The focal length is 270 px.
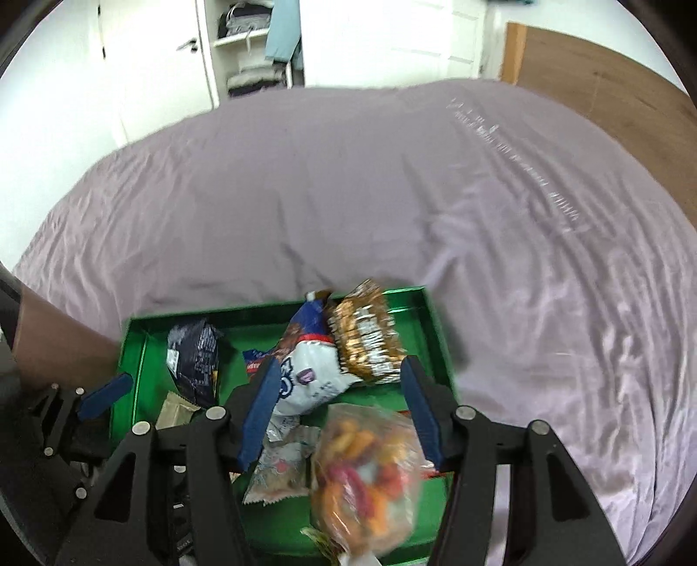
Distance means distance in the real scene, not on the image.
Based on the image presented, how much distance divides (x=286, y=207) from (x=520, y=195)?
339mm

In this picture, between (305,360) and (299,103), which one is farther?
(299,103)

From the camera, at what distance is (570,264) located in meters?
0.240

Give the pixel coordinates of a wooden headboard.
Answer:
(600,96)

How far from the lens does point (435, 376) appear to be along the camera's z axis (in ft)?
0.651

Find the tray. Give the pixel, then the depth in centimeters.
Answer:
(270, 310), 22.2 centimeters

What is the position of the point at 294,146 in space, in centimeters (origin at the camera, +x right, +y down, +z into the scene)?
(-8.4, -25.5, 41.5)

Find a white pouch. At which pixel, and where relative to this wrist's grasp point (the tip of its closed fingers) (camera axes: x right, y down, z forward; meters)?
(309, 374), offset (-0.022, 0.015, 0.035)

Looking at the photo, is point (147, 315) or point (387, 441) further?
point (147, 315)

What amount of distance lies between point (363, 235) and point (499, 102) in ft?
2.153

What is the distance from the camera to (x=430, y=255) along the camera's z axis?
0.831ft

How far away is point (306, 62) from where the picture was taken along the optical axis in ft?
2.891

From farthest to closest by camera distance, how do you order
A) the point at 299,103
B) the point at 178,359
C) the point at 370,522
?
the point at 299,103 > the point at 178,359 > the point at 370,522

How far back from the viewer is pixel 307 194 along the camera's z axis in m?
0.321

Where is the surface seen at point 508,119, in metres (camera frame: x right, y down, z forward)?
(0.396, -0.413, 0.452)

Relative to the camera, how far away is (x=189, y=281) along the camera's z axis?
0.256 metres

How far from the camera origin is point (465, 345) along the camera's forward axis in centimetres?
19.9

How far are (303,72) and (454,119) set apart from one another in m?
0.887

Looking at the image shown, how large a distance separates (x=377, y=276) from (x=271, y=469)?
184mm

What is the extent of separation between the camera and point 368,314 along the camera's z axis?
0.185 metres
